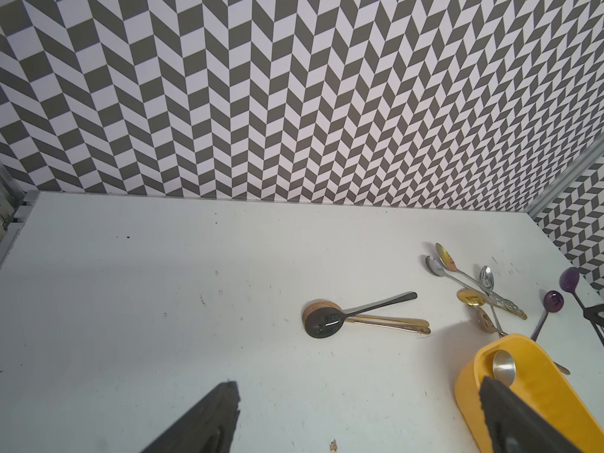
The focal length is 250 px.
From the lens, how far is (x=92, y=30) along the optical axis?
32.5cm

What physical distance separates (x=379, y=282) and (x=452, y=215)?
1.159 ft

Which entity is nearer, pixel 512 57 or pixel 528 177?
pixel 512 57

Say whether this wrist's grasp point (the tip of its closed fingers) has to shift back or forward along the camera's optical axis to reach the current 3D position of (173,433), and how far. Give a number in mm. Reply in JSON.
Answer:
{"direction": "back", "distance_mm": 19}

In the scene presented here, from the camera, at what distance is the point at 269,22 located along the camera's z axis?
0.33 metres

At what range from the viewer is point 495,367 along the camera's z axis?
0.34 m

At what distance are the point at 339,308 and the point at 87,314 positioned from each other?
309 mm

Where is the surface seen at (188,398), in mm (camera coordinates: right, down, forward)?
(-121, 178, 292)

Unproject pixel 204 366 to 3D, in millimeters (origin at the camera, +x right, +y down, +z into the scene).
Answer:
(-112, 156, 314)

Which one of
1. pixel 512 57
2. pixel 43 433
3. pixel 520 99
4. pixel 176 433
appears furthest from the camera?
pixel 520 99

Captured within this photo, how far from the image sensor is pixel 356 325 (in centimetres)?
37.6

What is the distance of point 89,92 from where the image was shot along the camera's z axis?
1.193ft

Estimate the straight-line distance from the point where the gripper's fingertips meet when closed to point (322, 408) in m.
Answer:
0.26

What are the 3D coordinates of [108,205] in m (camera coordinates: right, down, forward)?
(-0.289, -0.027, 0.447)

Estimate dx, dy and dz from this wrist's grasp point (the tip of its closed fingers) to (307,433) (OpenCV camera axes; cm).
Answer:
(-0.9, 16.7, 19.1)

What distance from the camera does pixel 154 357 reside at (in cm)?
31.4

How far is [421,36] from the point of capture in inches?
14.02

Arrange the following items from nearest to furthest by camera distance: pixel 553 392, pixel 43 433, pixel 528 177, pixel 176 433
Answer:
1. pixel 176 433
2. pixel 43 433
3. pixel 553 392
4. pixel 528 177

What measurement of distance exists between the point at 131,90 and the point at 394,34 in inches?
13.85

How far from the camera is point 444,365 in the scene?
355 mm

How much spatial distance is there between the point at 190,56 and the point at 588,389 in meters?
0.81

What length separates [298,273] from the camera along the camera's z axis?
1.386 ft

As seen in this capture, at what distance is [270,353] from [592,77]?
2.549ft

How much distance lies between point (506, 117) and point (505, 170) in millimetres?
164

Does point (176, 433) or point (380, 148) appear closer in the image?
point (176, 433)

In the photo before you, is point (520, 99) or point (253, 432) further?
point (520, 99)

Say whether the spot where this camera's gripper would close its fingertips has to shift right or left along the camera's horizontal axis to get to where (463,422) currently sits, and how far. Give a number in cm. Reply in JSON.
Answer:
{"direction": "right", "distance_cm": 20.7}
